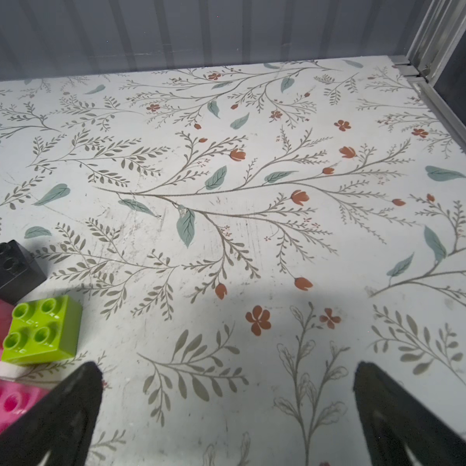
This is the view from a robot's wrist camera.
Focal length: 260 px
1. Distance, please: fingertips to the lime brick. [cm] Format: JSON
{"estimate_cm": 12.3}
